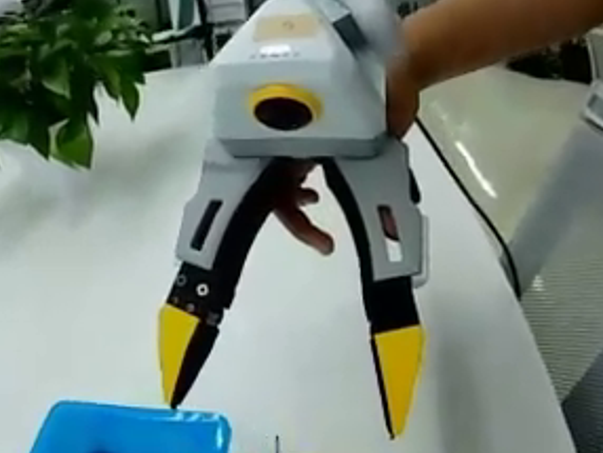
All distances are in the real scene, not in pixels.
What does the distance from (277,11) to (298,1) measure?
1.1cm

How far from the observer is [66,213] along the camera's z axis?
0.614m

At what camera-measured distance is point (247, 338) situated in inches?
14.29

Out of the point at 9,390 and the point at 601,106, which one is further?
the point at 601,106

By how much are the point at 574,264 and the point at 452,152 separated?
246.6cm

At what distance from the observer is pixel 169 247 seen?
49.9 cm

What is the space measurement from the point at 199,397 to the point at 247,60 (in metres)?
0.251

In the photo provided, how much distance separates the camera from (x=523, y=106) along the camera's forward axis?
3.504 m

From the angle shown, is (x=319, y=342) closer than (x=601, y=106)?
Yes

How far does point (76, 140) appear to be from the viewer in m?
0.573

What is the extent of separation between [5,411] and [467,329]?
1.311ft

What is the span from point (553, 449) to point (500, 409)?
0.051 m

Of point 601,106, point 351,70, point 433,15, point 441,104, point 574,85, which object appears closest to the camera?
point 351,70

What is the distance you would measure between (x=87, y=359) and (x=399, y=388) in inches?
11.50

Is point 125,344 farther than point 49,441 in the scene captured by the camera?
Yes

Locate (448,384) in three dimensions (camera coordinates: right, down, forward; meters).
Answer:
(0.109, 0.114, 0.301)

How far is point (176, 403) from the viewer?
0.195m

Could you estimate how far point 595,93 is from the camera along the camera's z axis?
1956 millimetres

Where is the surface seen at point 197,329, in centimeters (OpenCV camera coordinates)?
(-4.8, 4.7, 19.7)

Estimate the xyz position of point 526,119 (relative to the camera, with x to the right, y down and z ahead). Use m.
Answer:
(1.813, -0.889, 3.209)

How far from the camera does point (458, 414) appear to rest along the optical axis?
277mm

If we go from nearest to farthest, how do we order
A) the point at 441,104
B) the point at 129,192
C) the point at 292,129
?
1. the point at 292,129
2. the point at 129,192
3. the point at 441,104

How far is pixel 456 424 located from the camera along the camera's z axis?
270 mm
